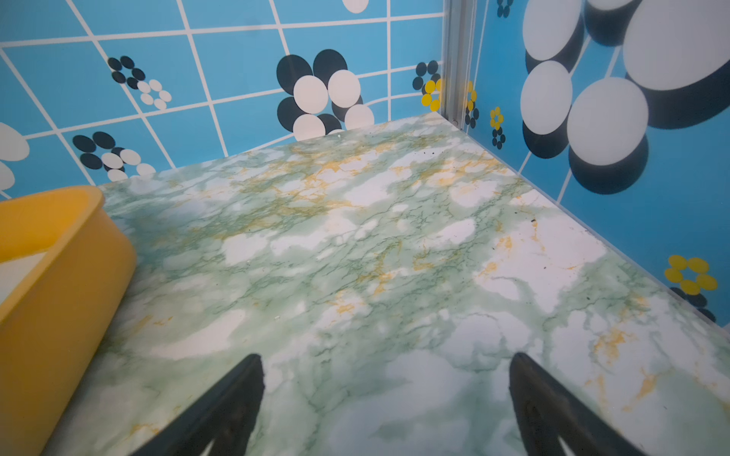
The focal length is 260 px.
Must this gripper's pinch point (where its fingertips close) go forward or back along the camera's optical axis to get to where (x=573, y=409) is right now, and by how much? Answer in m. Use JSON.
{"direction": "back", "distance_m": 0.031}

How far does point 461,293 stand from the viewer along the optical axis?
191 mm

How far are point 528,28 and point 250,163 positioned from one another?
397mm

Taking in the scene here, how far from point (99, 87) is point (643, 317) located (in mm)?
614

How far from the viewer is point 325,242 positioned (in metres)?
0.240

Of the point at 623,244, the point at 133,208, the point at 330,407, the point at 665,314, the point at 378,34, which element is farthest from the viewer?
the point at 378,34

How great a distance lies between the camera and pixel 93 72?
329mm

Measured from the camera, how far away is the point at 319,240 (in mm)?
242

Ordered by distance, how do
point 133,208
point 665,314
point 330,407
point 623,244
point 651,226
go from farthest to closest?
point 133,208 > point 623,244 > point 651,226 > point 665,314 > point 330,407

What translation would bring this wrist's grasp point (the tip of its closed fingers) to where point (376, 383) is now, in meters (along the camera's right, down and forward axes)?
(-0.001, 0.039, 0.058)

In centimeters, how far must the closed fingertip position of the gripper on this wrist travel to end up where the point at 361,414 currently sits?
6.9

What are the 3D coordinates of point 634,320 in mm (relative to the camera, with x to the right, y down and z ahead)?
(168, 59, 167)

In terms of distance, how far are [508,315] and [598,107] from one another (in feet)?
0.726

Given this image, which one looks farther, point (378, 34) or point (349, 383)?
point (378, 34)

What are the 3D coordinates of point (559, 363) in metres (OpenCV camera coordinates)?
(0.109, 0.078, 0.152)

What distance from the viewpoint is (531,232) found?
228 mm

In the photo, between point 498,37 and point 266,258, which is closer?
point 266,258

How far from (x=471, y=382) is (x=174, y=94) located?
0.482 m

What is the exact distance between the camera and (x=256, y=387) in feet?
0.323

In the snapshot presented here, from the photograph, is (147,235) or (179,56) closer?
(147,235)

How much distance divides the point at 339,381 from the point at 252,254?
0.138 m

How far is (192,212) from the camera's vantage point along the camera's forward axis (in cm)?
29.3

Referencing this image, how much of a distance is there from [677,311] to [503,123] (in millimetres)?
298

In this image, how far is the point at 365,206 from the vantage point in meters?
0.274

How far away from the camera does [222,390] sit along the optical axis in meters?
0.080

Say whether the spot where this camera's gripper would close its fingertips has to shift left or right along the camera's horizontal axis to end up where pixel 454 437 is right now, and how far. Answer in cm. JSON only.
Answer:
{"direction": "right", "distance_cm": 3.9}

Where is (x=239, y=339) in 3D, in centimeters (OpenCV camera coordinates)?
(-9.7, 7.6, 17.9)
